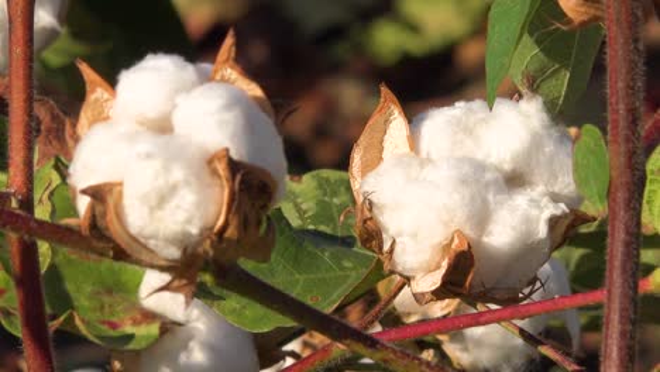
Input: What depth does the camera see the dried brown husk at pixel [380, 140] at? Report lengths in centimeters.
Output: 67
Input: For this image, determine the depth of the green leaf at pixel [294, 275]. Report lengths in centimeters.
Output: 73
